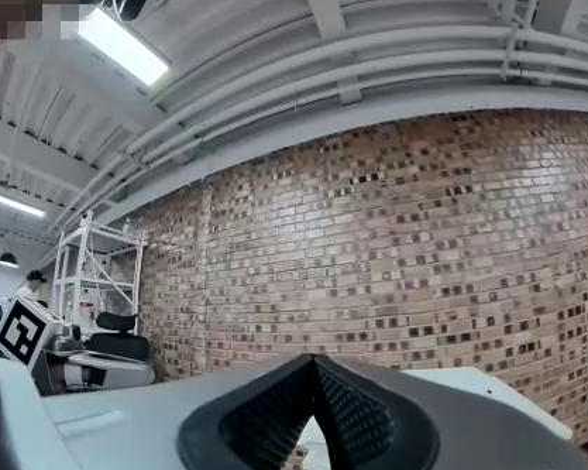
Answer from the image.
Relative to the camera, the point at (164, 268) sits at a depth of 1742 millimetres.
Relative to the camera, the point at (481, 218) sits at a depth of 893 millimetres.
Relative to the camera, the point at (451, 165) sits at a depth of 1032 millimetres.
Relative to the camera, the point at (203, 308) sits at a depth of 1442 millimetres.
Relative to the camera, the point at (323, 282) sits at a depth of 1153 millimetres.
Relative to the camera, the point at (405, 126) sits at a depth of 1220 millimetres.
